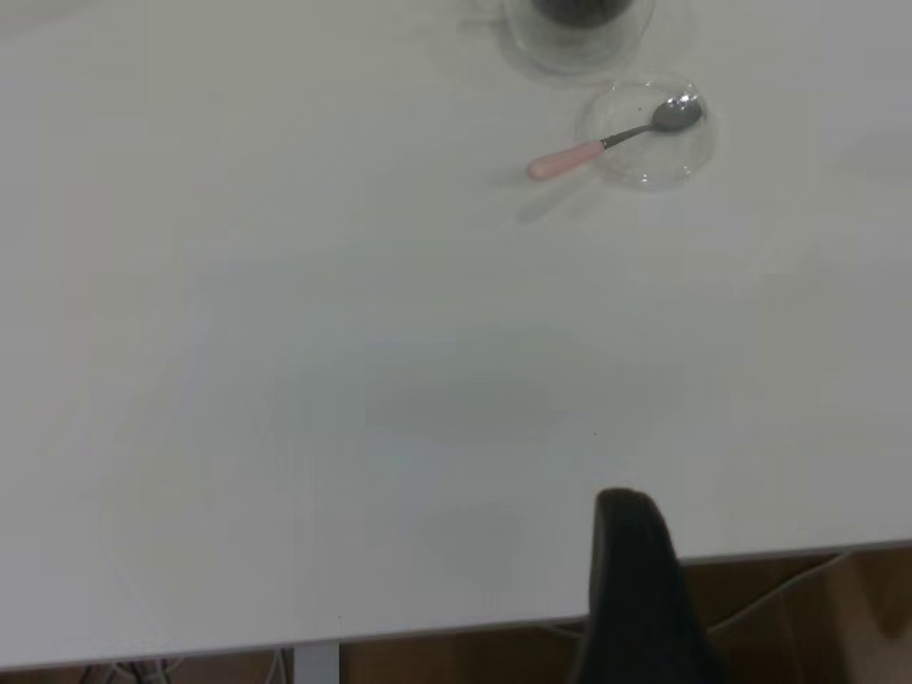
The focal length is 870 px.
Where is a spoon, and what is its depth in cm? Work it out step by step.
Position in the image: (676, 114)
Endpoints: (527, 168), (700, 106)
Size in the image = √((700 - 527)² + (168 - 106)²) = 184 px
Actual size ≈ 12.7 cm
Depth = focal length · actual size / size in the image = 870 · 12.7 / 184 = 60.0 cm
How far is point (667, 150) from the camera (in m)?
0.573
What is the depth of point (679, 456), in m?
0.487
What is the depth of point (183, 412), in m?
0.507
